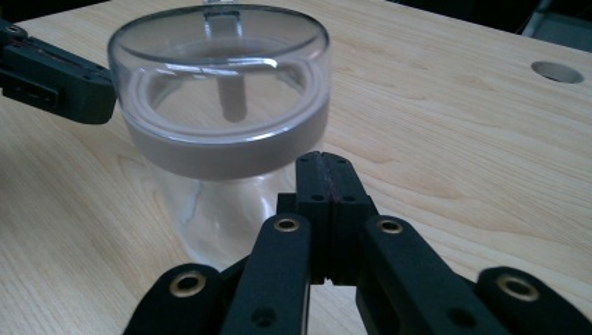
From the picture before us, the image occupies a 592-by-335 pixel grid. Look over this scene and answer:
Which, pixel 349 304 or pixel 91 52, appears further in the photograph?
pixel 91 52

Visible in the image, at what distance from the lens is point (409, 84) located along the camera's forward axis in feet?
0.986

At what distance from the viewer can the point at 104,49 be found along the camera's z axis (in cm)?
33.4

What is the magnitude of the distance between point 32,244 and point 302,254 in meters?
0.181

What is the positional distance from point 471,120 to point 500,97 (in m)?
0.060

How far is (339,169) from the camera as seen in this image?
0.097m

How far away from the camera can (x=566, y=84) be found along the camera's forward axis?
0.311 meters

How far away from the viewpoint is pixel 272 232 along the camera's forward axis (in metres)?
0.070

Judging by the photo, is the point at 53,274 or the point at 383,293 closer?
the point at 383,293

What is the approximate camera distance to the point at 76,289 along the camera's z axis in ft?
0.491

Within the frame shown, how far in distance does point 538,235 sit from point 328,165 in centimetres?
16.2

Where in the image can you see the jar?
(224, 105)

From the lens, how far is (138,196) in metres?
0.192

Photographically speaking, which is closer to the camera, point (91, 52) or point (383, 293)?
point (383, 293)

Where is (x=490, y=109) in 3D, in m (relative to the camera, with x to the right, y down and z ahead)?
(0.177, -0.052, 0.274)

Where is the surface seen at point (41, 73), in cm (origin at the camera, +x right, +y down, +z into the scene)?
(-12.9, -4.8, 15.3)

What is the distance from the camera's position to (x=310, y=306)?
0.148 meters

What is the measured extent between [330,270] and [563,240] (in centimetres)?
17.8
